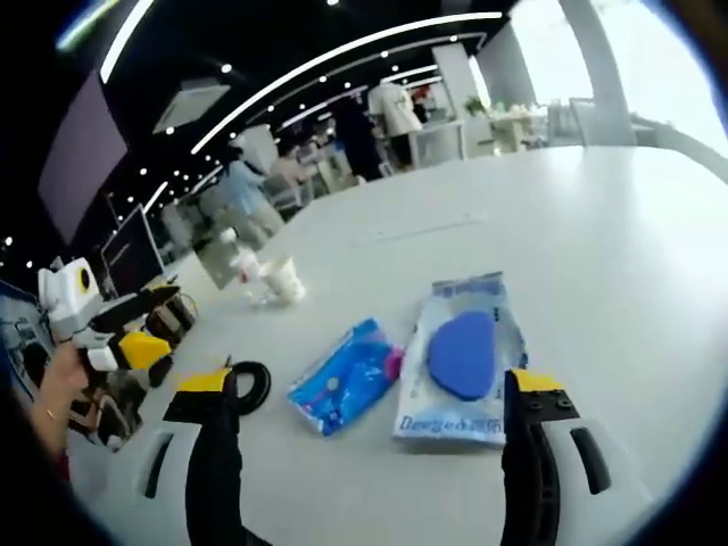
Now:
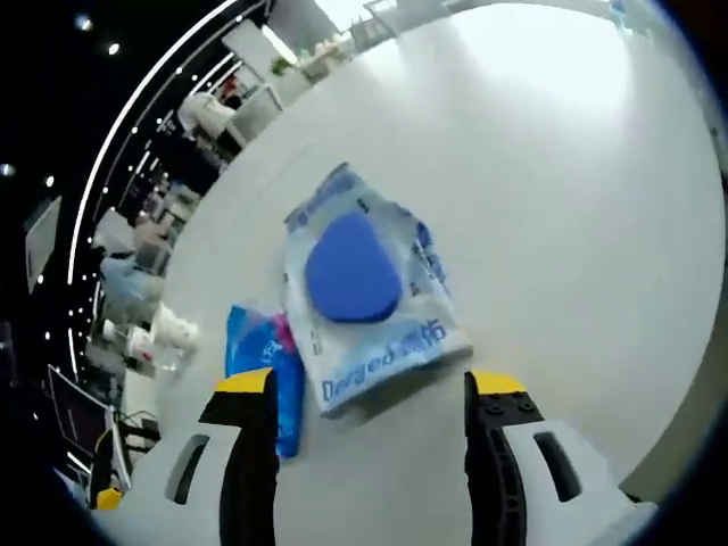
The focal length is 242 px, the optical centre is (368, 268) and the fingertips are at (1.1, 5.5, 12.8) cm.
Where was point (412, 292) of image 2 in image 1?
[495, 395]
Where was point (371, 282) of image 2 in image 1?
[473, 373]
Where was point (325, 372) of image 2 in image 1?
[411, 411]
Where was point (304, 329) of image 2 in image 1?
[411, 374]
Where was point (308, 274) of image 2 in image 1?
[434, 339]
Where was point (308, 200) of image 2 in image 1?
[460, 282]
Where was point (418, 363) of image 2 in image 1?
[478, 440]
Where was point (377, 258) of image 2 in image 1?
[485, 359]
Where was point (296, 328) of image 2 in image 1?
[406, 369]
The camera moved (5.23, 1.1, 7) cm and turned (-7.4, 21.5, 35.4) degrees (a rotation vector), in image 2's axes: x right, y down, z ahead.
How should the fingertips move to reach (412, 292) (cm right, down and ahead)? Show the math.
In image 1: (495, 395)
Lens distortion: too large to triangulate
Depth by eye ≈ 15.1 cm
Right of the camera = (x - centre x) × depth / focal length = (412 - 368) × 15.1 / 242 = 2.7 cm
Down from the camera = (y - centre y) × depth / focal length = (292 - 268) × 15.1 / 242 = 1.5 cm
Offset = (right, down, depth) - fingertips = (2.7, 1.5, 15.1) - (1.1, 5.5, 12.8) = (1.6, -4.0, 2.3) cm
Between the fingers? no
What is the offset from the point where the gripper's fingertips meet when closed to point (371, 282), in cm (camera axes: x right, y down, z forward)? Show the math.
In image 1: (473, 373)
Lens distortion: too large to triangulate
Depth by eye ≈ 16.8 cm
Right of the camera = (x - centre x) × depth / focal length = (371 - 368) × 16.8 / 242 = 0.2 cm
Down from the camera = (y - centre y) × depth / focal length = (282 - 268) × 16.8 / 242 = 1.0 cm
Offset = (right, down, depth) - fingertips = (0.2, 1.0, 16.8) - (1.1, 5.5, 12.8) = (-0.9, -4.5, 4.0) cm
Between the fingers? no
